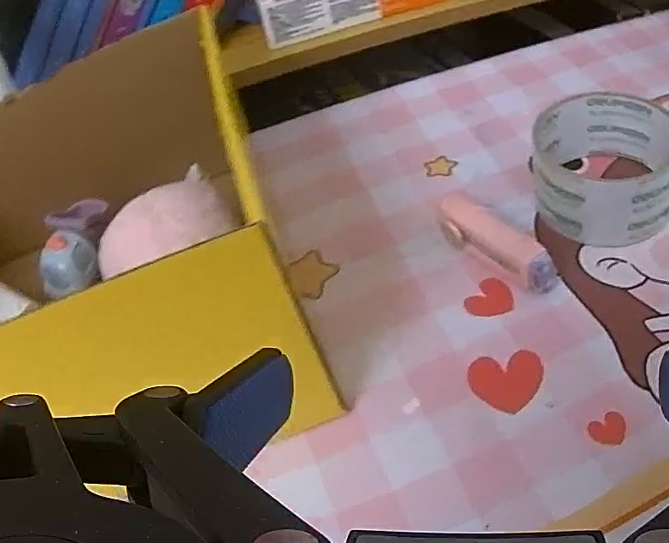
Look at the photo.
| sensor-to-pixel [553, 401] distance (inches) | 11 |
| the little purple-and-grey toy at [68, 252] z distance from camera (inches) | 14 |
| farther from lens, pixel [132, 116] or pixel [527, 265] | pixel [132, 116] |
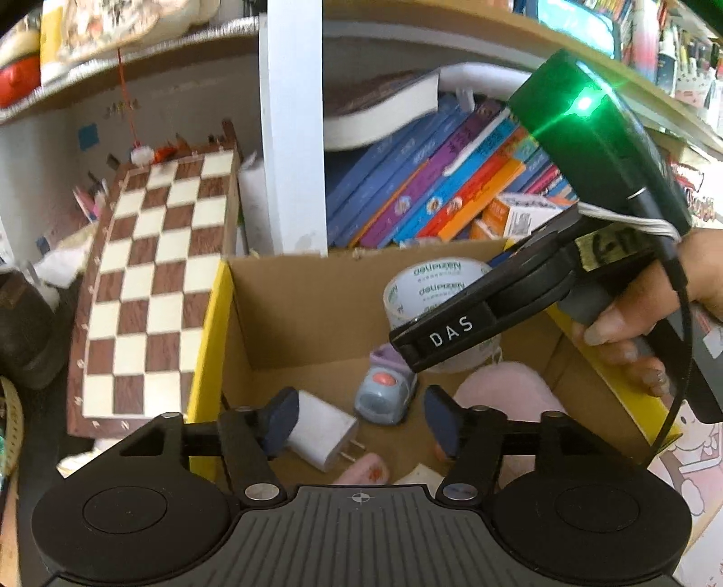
| sensor-to-small grey toy car at [384, 397] distance (inches) | 9 |
| the white charger at [322, 429] z distance from camera (inches) | 9 |
| farther from lens, the cardboard box at [312, 312] or the white shelf post at [293, 127] | cardboard box |
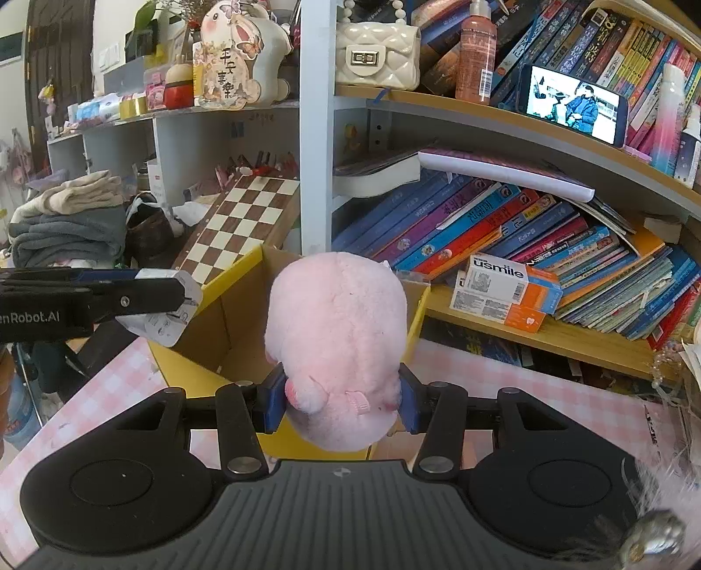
| sensor-to-cream quilted handbag at [377, 55] distance (inches) | 12 |
| pixel [283, 138] z distance from camera (inches) | 28 |
| farther from lens, the white box at [169, 328] or the pink spray bottle at [476, 53] | pink spray bottle |
